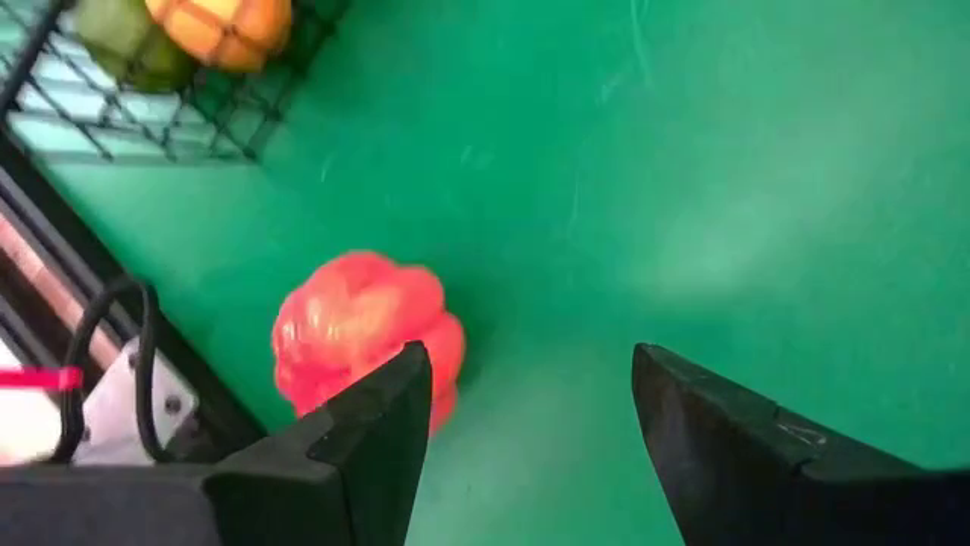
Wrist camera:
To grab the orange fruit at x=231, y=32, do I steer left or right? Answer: Left.
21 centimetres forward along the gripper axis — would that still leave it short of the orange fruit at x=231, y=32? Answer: No.
